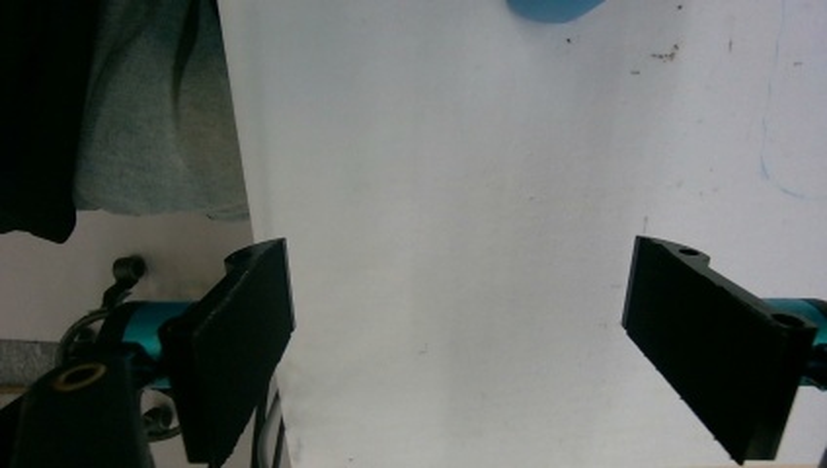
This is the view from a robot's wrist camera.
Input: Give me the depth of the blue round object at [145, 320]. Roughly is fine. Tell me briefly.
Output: 89 mm from the camera.
